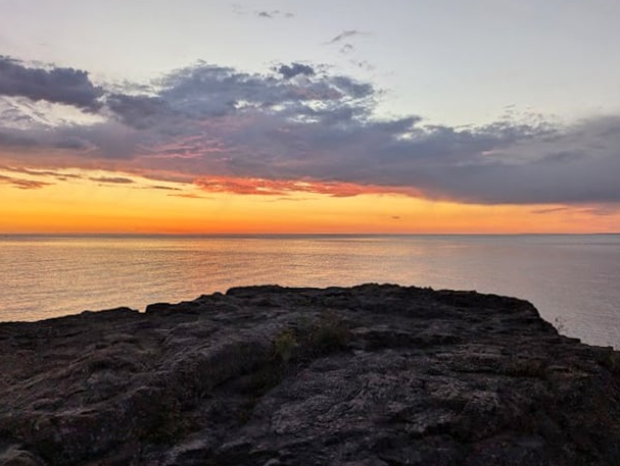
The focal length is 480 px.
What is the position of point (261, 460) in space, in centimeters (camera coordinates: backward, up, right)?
(-964, -453, -95)

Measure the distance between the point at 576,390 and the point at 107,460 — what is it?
10738mm

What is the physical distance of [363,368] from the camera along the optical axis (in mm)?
13089

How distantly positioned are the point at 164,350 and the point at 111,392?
286 cm

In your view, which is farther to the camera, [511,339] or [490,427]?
[511,339]

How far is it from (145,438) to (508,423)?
7.85 meters

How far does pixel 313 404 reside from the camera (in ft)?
37.4

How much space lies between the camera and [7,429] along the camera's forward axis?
34.3ft

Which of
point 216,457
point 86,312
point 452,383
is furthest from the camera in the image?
point 86,312

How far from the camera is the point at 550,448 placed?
33.7 feet

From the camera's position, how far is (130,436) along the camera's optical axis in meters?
10.3

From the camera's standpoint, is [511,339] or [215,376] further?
[511,339]

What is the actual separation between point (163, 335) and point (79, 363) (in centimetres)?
339

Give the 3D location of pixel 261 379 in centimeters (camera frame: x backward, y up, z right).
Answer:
(-1291, -393, -128)

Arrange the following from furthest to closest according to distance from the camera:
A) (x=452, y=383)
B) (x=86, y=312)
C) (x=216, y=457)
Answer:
(x=86, y=312) → (x=452, y=383) → (x=216, y=457)

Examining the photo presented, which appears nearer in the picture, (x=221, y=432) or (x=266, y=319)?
(x=221, y=432)

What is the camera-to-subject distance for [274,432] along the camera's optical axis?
34.3 feet

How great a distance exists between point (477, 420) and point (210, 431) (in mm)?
5813

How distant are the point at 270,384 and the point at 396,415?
362 cm

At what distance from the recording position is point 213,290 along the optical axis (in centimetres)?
6793

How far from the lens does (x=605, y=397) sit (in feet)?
38.6

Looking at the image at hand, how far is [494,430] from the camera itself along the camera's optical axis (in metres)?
10.3

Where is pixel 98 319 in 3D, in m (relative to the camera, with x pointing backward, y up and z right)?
(-19.88, -3.56, -8.62)
